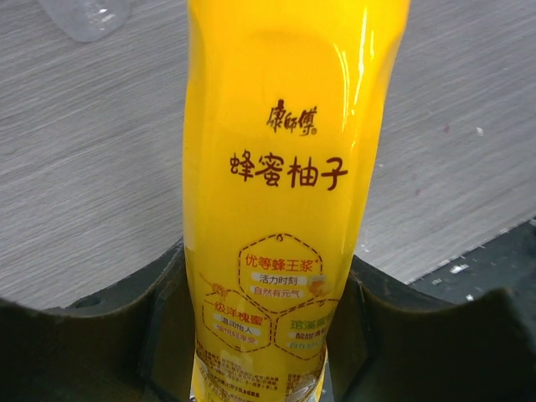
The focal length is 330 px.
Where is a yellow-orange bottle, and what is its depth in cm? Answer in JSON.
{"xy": [289, 75], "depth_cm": 6.9}
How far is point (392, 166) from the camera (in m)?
0.306
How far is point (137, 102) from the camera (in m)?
0.290
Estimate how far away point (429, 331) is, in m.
0.050
